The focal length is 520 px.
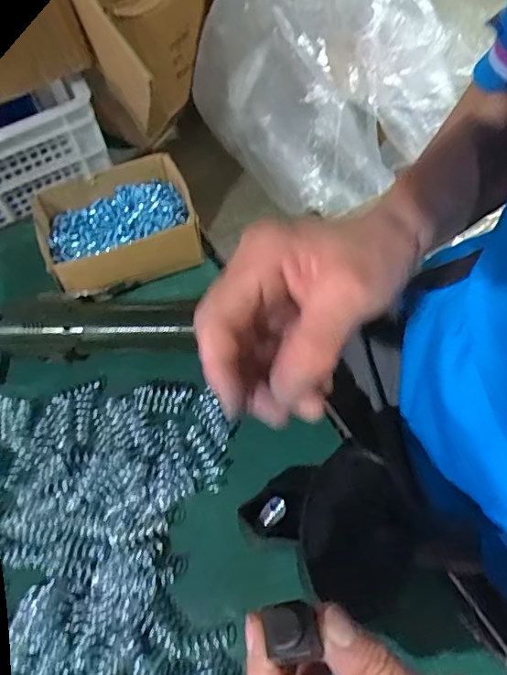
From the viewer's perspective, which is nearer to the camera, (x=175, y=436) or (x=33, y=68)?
(x=175, y=436)

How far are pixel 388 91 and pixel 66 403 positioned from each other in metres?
0.86

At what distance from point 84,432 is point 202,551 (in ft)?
0.40

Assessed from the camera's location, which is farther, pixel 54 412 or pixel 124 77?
pixel 124 77

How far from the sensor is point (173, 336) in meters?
0.40

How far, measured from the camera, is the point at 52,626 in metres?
0.32

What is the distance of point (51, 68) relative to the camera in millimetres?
794

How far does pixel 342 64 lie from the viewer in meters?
1.06

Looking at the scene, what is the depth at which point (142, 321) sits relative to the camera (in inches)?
15.74

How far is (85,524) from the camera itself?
0.35 m

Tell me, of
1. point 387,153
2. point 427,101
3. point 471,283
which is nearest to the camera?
point 471,283

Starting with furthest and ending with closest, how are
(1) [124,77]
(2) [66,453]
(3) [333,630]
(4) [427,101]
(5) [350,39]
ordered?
1. (5) [350,39]
2. (4) [427,101]
3. (1) [124,77]
4. (2) [66,453]
5. (3) [333,630]

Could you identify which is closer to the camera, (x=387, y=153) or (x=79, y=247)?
(x=79, y=247)

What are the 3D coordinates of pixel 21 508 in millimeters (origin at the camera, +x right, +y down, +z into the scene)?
(-159, 118, 353)

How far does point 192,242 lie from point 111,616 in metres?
0.28

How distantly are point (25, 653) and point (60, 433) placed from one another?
0.452ft

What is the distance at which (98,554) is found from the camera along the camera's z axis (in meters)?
0.34

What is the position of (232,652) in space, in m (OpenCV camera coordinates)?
(-0.012, 0.191, 0.313)

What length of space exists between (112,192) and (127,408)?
8.02 inches

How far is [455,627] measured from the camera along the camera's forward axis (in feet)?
1.00

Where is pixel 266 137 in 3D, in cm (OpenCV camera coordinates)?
(2.8, -41.8, 107.8)

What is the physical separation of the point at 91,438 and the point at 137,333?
0.280ft

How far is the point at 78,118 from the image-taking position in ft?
2.68
